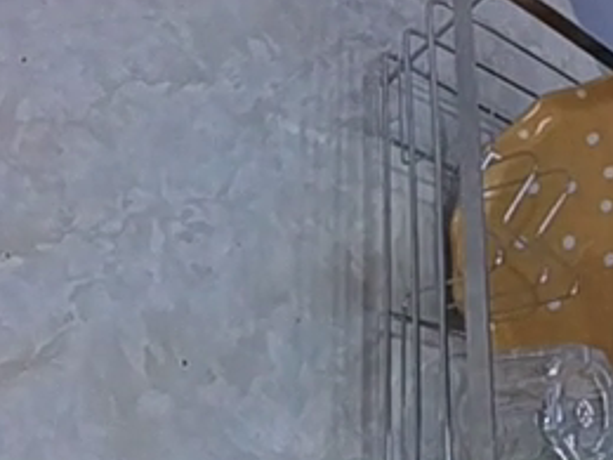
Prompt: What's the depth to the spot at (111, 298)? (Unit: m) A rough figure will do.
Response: 0.38

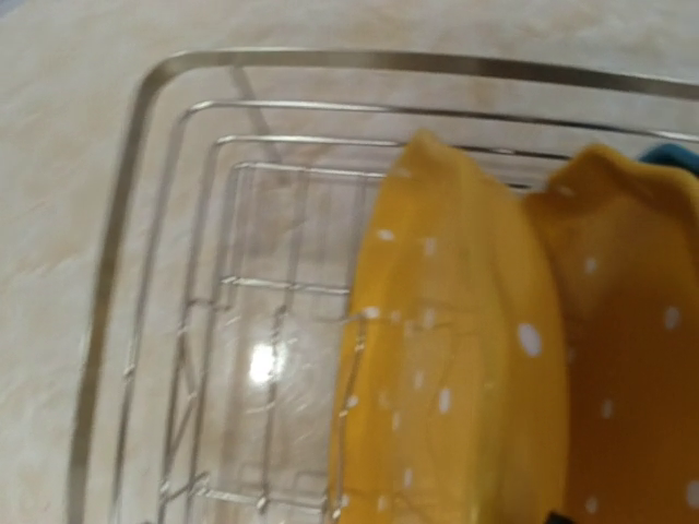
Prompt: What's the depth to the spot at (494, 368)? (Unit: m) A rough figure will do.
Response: 0.10

